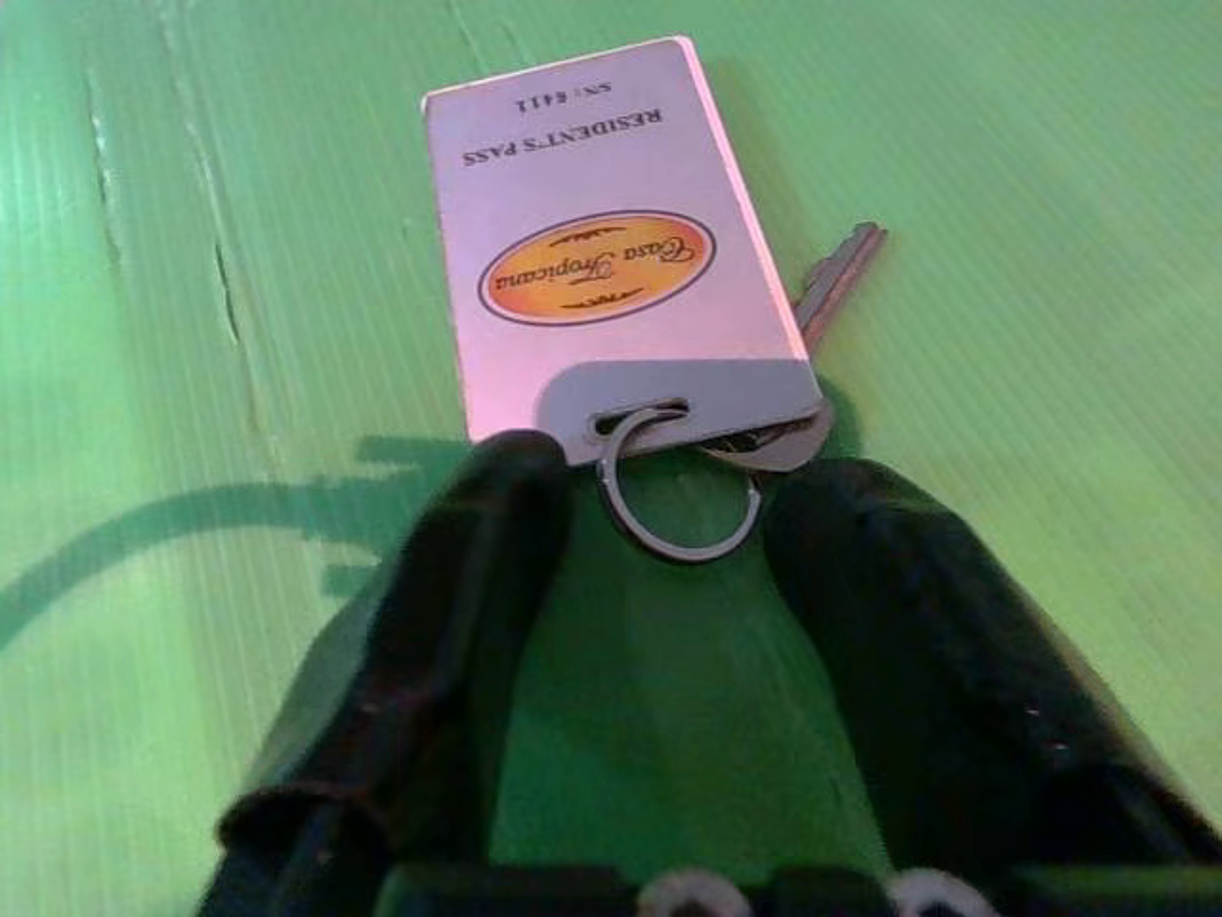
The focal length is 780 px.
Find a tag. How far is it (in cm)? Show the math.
Location: (613, 277)
Endpoints: (450, 293), (757, 222)
Apparent size = sqrt((757 - 450)^2 + (293 - 222)^2) = 315 px
True size: about 5.0 cm
Depth = focal length * true size / apparent size = 780 * 5.0 / 315 = 12.4 cm
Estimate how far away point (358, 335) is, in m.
0.128
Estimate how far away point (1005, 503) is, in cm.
10.9
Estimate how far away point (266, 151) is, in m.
0.150
